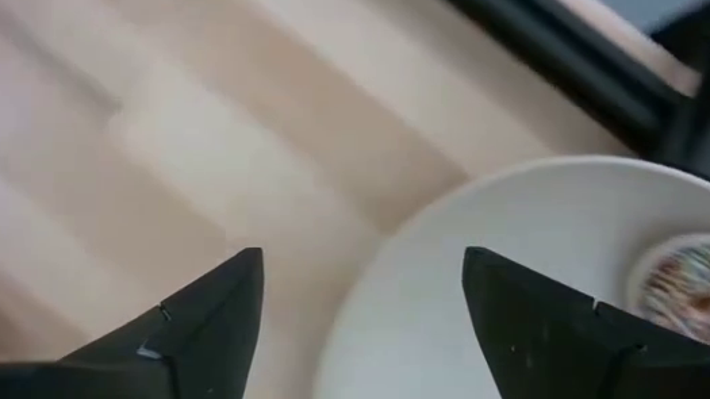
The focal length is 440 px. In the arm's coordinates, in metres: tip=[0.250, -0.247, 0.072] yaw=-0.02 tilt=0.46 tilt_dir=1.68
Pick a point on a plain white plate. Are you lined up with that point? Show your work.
Plain white plate: at (572, 213)
Spot straight below the gripper: (370, 260)
Offset right in the image ~ 0.078 m
Offset up in the image ~ 0.018 m
Image right, in the arm's axes = (cos(yaw), sin(yaw)) = (cos(-0.02), sin(-0.02)) = (1.000, -0.020)
Image up, in the arm's axes = (-sin(yaw), cos(yaw)) = (0.020, 1.000)
Move = offset right * image right + offset up * image up = 0.078 * (1.000, -0.020) + 0.018 * (0.020, 1.000) = (0.078, 0.016) m
Target = tip + move = (0.250, -0.247) + (0.078, 0.016) = (0.328, -0.231) m
Length of the move = sqrt(0.078**2 + 0.016**2) = 0.080 m
Lined up (within 0.02 m)? 0.080 >= 0.02, so no
